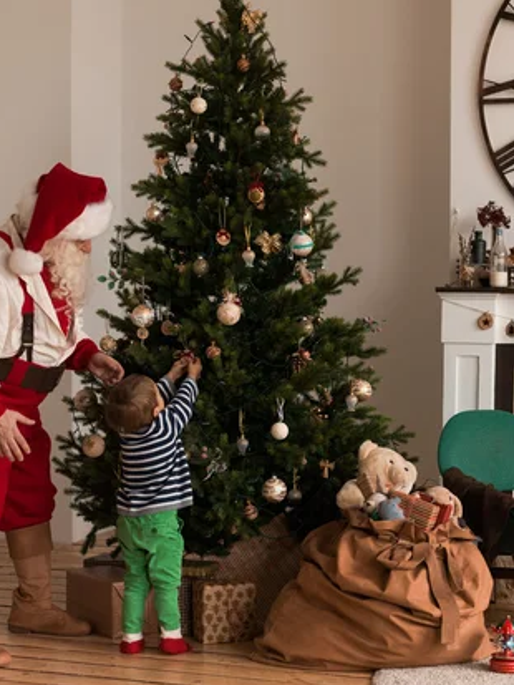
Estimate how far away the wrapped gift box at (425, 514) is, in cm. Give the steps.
Endpoints: (391, 494), (449, 519)
True span ≈ 19.1 cm
Span in the image = sqrt((449 - 391)^2 + (519 - 494)^2) = 63 px
Focal length ≈ 1310 px
Distance = focal length * true span / span in the image = 1310 * 19.1 / 63 = 397.2 cm
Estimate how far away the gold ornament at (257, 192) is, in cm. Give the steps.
Endpoints: (256, 179), (256, 208)
True span ≈ 9.1 cm
Span in the image = 208 - 179 = 29 px
Distance = focal length * true span / span in the image = 1310 * 9.1 / 29 = 411.1 cm
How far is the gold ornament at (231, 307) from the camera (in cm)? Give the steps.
Endpoints: (229, 291), (229, 326)
True span ≈ 10.8 cm
Span in the image = 326 - 291 = 35 px
Distance = focal length * true span / span in the image = 1310 * 10.8 / 35 = 404.2 cm
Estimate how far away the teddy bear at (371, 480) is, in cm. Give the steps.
Endpoints: (371, 441), (342, 513)
True span ≈ 24.2 cm
Span in the image = sqrt((371 - 342)^2 + (513 - 441)^2) = 78 px
Distance = focal length * true span / span in the image = 1310 * 24.2 / 78 = 406.4 cm
